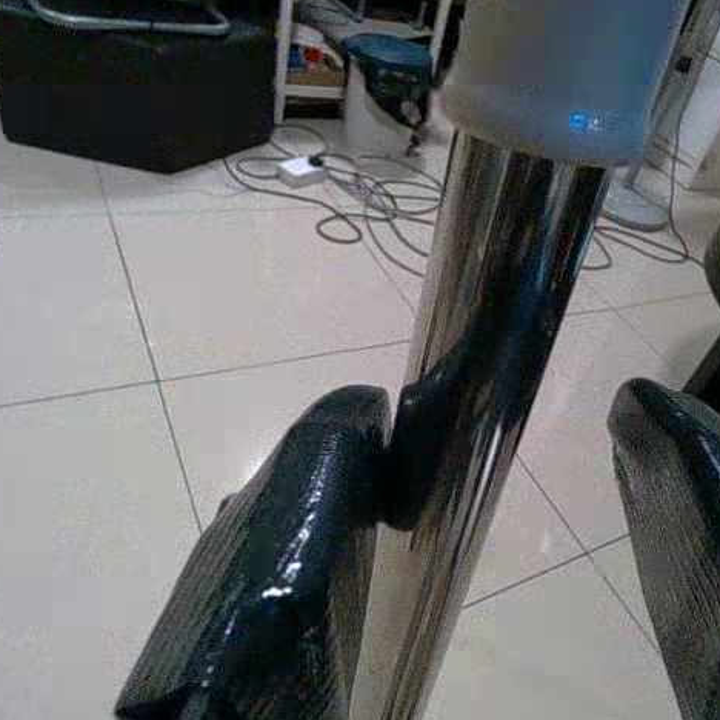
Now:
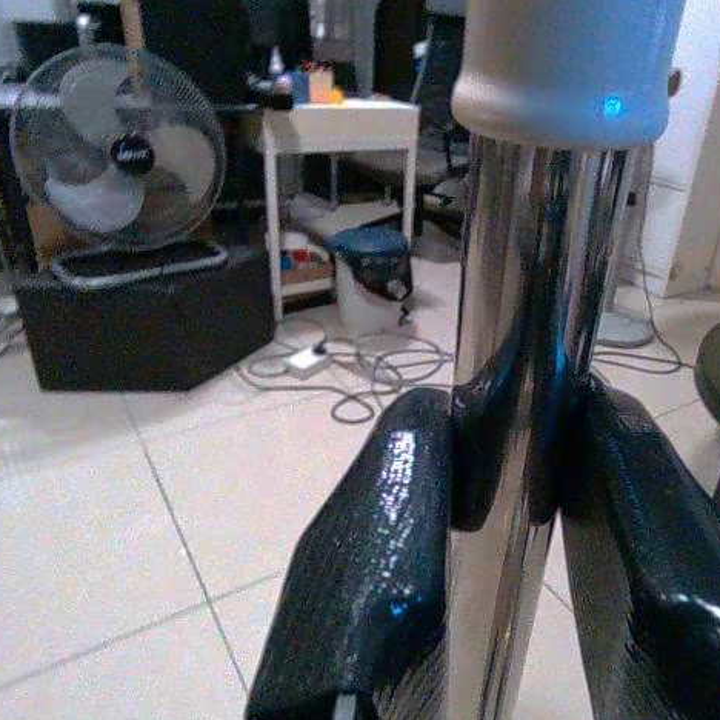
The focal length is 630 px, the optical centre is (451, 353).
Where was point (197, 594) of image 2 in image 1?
[147, 372]
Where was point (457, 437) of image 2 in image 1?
on the gripper
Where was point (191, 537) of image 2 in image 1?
[148, 318]
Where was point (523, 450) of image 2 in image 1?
moved
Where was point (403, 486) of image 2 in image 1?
on the gripper
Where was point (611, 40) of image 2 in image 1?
moved
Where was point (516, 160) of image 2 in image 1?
on the gripper
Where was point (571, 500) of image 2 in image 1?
on the gripper
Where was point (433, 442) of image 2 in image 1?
on the gripper
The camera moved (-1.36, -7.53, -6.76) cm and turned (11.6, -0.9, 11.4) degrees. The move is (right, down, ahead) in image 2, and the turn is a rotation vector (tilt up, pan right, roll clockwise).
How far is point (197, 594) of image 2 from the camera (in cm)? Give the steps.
Match in image 1: (147, 372)
Lens distortion: small
With the camera's turn undone = (147, 372) rotated by (-11.6, 0.9, -11.4) degrees = (171, 562)
Shift in y = 562 - 594 = -32 px
Pixels from centre = 562 - 353 = 209 px
Depth = (focal length × move down - pixels from centre × move ahead) / shift = (630 × (-7.53) - 209 × (-6.76)) / (-32) = (-4743.9 - (-1412.84)) / (-32) = -3331.06 / (-32) = 104.1 cm
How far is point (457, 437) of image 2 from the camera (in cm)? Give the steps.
Match in image 1: it moves with the camera, so can't triangulate
Depth ≈ 9.0 cm
